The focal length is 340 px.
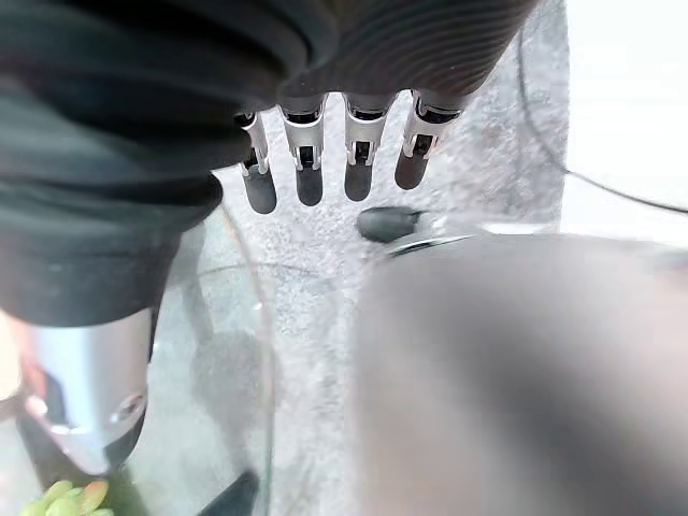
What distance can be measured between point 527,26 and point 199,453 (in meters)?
1.05

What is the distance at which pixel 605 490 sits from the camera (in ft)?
0.34

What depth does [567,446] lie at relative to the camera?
0.386ft

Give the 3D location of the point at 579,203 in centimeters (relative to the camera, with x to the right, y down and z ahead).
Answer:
(44.5, -12.7, 60.2)

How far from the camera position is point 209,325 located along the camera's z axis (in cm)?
74.3

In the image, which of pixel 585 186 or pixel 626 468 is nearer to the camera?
pixel 626 468

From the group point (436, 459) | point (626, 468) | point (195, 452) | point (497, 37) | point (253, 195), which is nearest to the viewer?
point (497, 37)

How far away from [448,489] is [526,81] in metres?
0.68

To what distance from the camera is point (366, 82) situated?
7.7 cm

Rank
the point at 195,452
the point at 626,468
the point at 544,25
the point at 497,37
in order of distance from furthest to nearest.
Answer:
1. the point at 195,452
2. the point at 544,25
3. the point at 626,468
4. the point at 497,37

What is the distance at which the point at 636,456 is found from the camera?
0.353 feet

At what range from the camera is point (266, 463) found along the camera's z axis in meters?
0.74

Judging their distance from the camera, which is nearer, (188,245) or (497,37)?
(497,37)

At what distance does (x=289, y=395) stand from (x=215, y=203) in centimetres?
70.7

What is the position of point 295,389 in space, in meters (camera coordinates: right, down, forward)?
(-0.068, 0.239, 0.714)

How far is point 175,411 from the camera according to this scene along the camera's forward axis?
0.77 metres

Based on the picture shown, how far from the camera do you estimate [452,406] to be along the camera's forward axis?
5.84 inches

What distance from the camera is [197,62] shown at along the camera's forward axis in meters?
0.04

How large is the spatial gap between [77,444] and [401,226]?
1.987ft

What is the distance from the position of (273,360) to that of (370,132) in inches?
25.38

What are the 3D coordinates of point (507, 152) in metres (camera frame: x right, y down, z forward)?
(0.320, -0.219, 0.604)

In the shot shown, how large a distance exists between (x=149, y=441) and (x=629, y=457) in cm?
89.3

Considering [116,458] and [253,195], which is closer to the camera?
[116,458]
